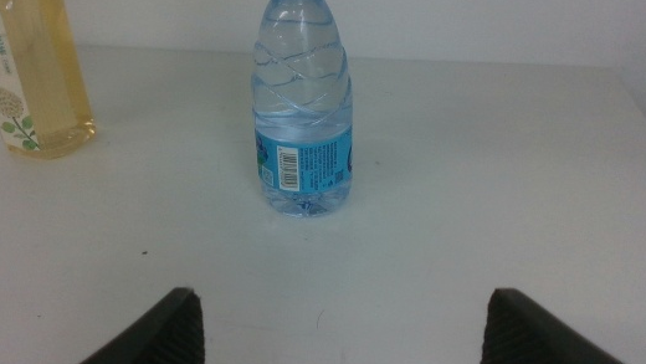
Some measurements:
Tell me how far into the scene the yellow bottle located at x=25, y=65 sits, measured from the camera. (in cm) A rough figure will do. about 41 centimetres
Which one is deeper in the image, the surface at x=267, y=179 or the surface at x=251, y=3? the surface at x=251, y=3
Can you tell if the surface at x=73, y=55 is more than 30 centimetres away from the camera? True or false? true
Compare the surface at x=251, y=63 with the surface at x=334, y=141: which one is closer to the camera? the surface at x=334, y=141
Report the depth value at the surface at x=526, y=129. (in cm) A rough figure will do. about 50 centimetres
